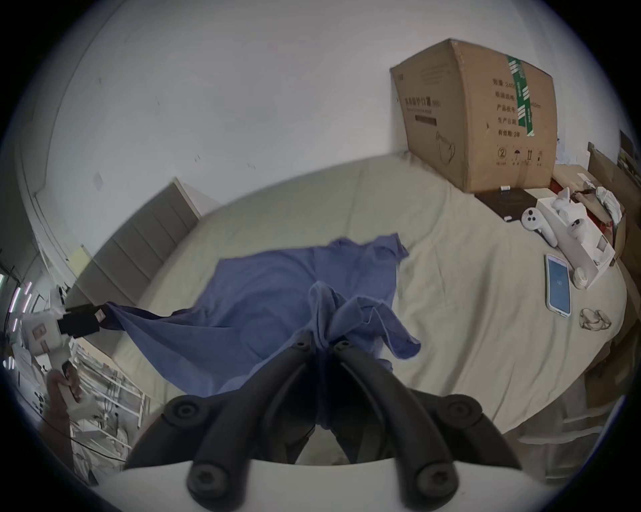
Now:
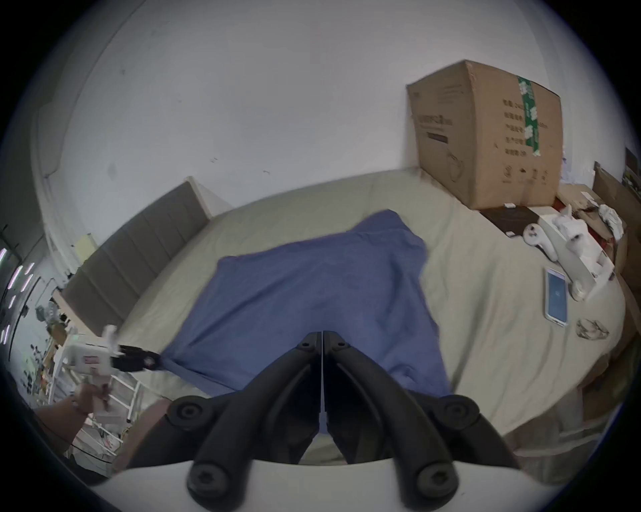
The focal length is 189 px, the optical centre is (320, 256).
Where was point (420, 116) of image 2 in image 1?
[407, 99]
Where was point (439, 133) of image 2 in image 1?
[427, 115]
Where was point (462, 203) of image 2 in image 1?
[456, 186]
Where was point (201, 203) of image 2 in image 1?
[189, 203]
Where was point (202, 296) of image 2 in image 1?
[195, 301]
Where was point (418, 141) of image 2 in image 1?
[406, 124]
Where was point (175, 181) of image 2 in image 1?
[160, 184]
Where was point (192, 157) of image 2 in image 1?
[176, 157]
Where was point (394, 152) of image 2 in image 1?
[382, 137]
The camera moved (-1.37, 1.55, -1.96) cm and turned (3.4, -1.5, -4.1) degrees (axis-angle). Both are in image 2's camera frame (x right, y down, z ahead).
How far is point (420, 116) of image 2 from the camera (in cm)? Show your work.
Same point in image 1: (407, 99)
Lens distortion: too large to triangulate
Depth by eye ≈ 70.2 cm
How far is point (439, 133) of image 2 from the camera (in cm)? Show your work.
Same point in image 1: (427, 115)
Lens distortion: too large to triangulate
Depth by eye ≈ 57.7 cm
